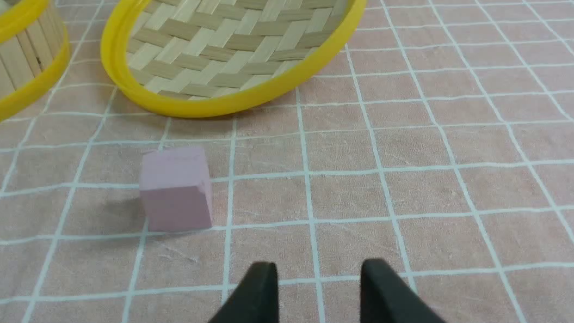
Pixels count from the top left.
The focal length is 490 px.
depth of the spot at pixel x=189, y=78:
38.8 cm.
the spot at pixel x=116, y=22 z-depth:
43.5 cm.
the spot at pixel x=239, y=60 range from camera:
39.0 cm.
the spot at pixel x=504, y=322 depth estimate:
23.0 cm.
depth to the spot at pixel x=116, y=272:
26.3 cm.
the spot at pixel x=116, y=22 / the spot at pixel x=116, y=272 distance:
25.5 cm.
